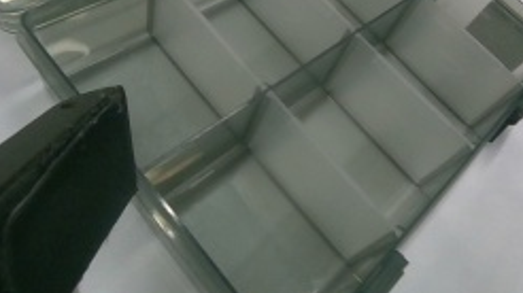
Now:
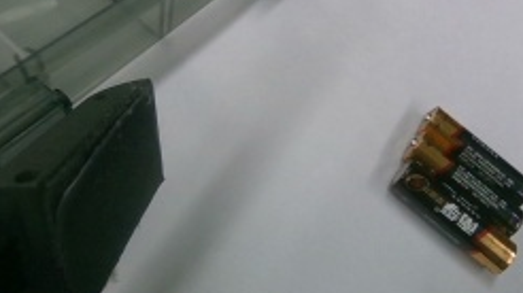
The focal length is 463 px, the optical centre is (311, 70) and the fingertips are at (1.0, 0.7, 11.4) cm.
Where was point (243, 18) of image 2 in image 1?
[471, 168]
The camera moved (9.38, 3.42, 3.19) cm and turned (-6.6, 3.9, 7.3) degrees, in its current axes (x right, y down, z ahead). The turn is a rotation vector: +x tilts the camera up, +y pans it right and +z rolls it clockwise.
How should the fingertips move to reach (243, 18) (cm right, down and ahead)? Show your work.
In image 1: (471, 168)
Lens distortion: small
With the camera's turn undone = (471, 168) rotated by (6.6, -3.9, -7.3) degrees = (442, 94)
Parallax in x = 442 - 243 = 199 px
Pixels from centre = 442 - 311 = 131 px
Depth = (focal length * move right - pixels from centre * move ahead) / parallax = (463 * 9.38 - 131 * 3.19) / 199 = (4342.94 - 417.89) / 199 = 3925.05 / 199 = 19.7 cm
Right of the camera = (x - centre x) * depth / focal length = (243 - 311) * 19.7 / 463 = -2.9 cm
Down from the camera = (y - centre y) * depth / focal length = (18 - 70) * 19.7 / 463 = -2.2 cm
From the fingertips = (right, down, depth) - fingertips = (-2.9, -2.2, 19.7) - (1.0, 0.7, 11.4) = (-3.9, -2.9, 8.3) cm
Would closing now pinch that exact spot? no
